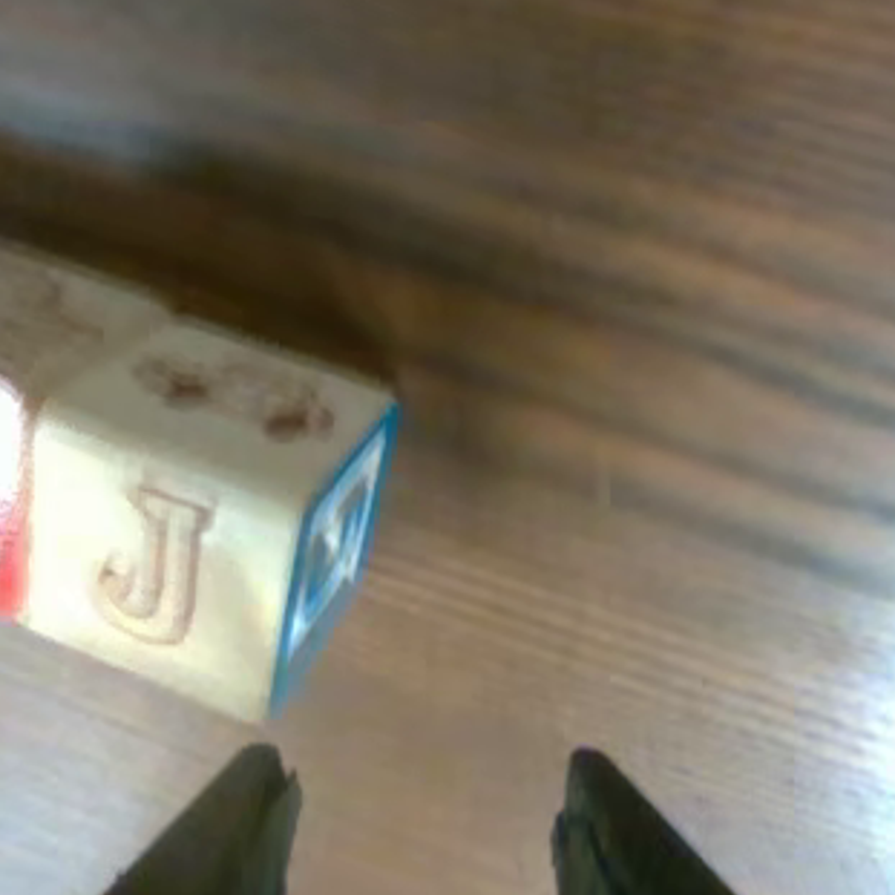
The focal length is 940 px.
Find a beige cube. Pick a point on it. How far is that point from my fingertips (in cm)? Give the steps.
Where the fingertips would meet: pixel (415, 794), depth ≈ 9.5 cm
Beige cube: pixel (211, 441), depth ≈ 9.4 cm
Forward = object depth − fingertip depth = 9.4 − 9.5 = -0.1 cm
Right of the fingertips ≈ -2.1 cm
Down from the fingertips ≈ -3.6 cm
Total distance = √(forward² + right² + down²) = √((-0.1)² + (-2.1)² + (-3.6)²) = 4.2 cm
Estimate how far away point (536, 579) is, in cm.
11.9
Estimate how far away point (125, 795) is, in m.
0.165
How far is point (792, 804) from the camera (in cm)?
12.3
